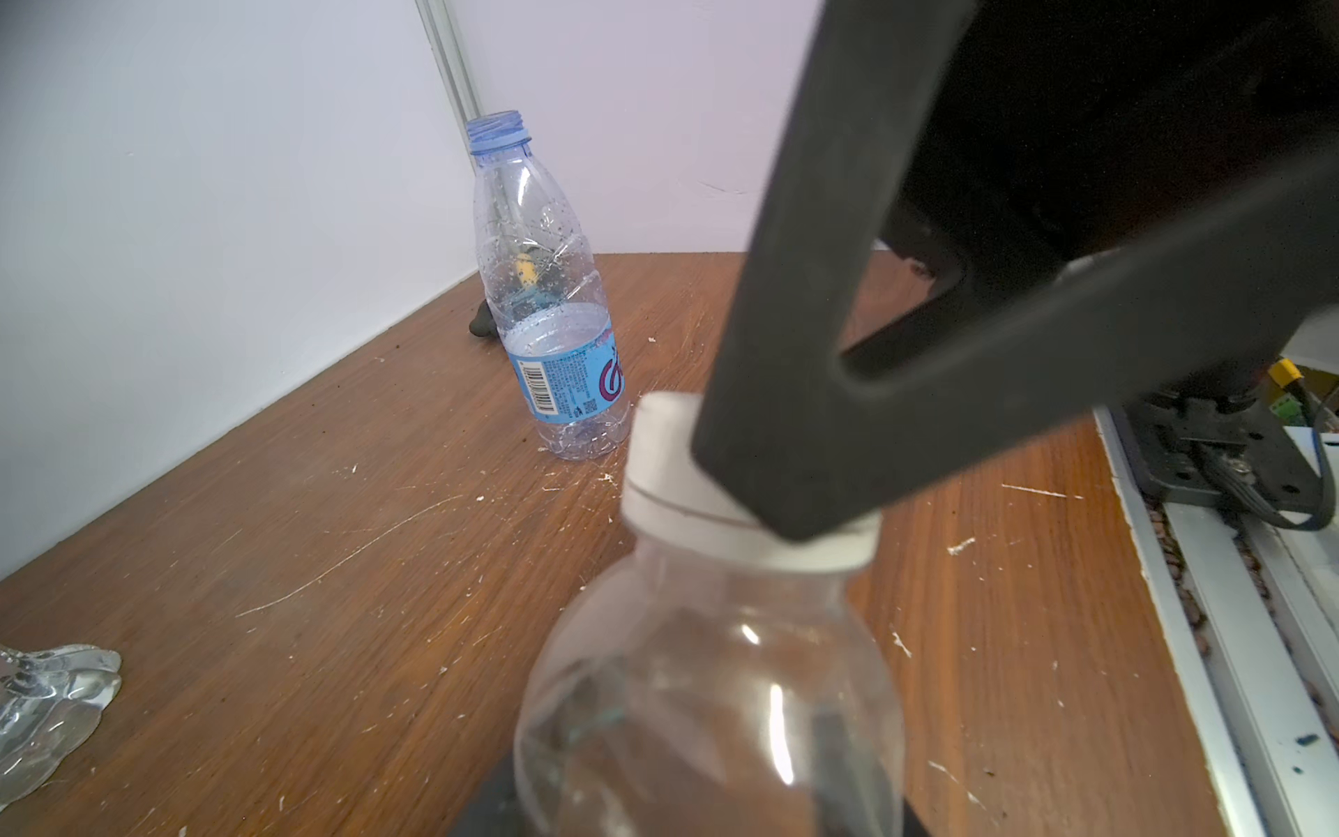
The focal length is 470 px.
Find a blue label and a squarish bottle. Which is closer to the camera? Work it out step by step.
Blue label: at (569, 385), depth ≈ 30.0 cm
Squarish bottle: at (537, 263), depth ≈ 26.0 cm
Depths: 26.0 < 30.0
Closer: squarish bottle
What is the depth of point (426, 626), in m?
0.261
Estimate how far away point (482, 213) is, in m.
0.254
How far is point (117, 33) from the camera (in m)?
0.378
